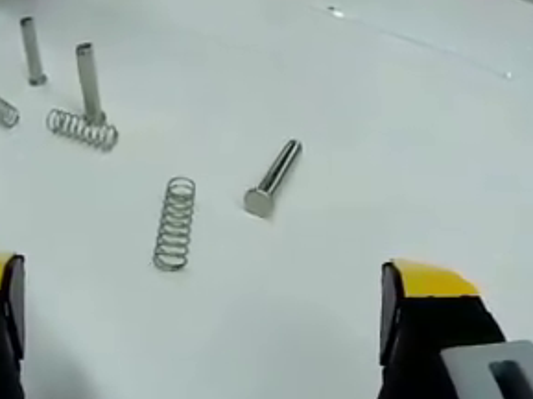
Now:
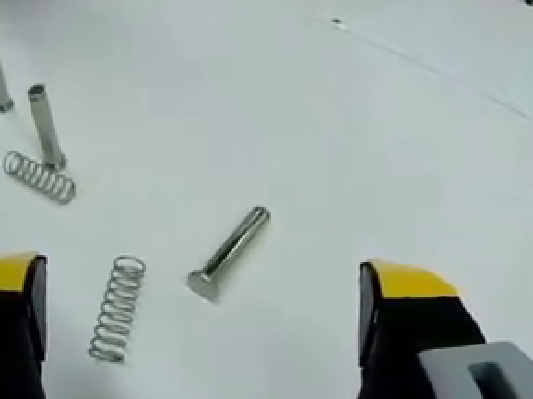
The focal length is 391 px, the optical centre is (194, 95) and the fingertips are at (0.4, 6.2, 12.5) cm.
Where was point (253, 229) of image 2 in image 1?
[291, 156]
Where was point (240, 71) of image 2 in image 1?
[253, 47]
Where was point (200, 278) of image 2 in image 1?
[257, 193]
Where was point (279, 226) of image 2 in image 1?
[309, 159]
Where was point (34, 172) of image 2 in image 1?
[77, 126]
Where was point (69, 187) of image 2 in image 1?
[112, 135]
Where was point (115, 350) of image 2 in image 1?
[176, 260]
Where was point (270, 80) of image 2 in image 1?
[281, 54]
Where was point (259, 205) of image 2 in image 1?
[291, 139]
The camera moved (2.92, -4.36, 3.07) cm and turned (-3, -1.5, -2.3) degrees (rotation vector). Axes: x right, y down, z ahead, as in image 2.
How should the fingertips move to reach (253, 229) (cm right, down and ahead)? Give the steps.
Same point in image 1: (291, 156)
Lens distortion: small
Corrected for the turn = (291, 156) rotated by (3, 1.5, 2.3) degrees = (299, 140)
Disparity in y = 140 - 229 = -89 px
Pixels from centre = 140 - 95 = 45 px
Depth = (focal length * move down - pixels from centre * move ahead) / disparity = (391 * (-4.36) - 45 * 3.07) / (-89) = (-1704.76 - 138.15) / (-89) = -1842.91 / (-89) = 20.7 cm
Right of the camera ~ 3.3 cm
Down from the camera ~ 7.5 cm
From the fingertips = (right, down, depth) - fingertips = (3.3, 7.5, 20.7) - (0.4, 6.2, 12.5) = (2.9, 1.3, 8.2) cm
Is that point where the fingertips would close? no
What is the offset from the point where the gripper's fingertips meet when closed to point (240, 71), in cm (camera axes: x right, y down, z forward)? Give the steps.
Same point in image 1: (253, 47)
Lens distortion: small
Corrected for the turn = (253, 47) rotated by (3, 1.5, 2.3) degrees = (266, 28)
Disparity in y = 28 - 71 = -43 px
Pixels from centre = 28 - 95 = -67 px
Depth = (focal length * move down - pixels from centre * move ahead) / disparity = (391 * (-4.36) - (-67) * 3.07) / (-43) = (-1704.76 - (-205.69)) / (-43) = -1499.07 / (-43) = 34.9 cm
Right of the camera = (x - centre x) * depth / focal length = (240 - 194) * 34.9 / 391 = 4.1 cm
Down from the camera = (y - centre y) * depth / focal length = (71 - 95) * 34.9 / 391 = -2.1 cm
From the fingertips = (right, down, depth) - fingertips = (4.1, -2.1, 34.9) - (0.4, 6.2, 12.5) = (3.7, -8.3, 22.4) cm
Is that point where the fingertips would close? no
